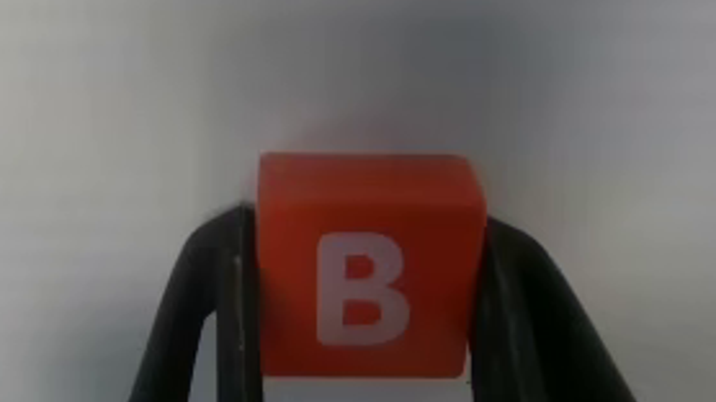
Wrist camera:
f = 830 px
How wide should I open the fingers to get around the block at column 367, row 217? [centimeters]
2.8 cm

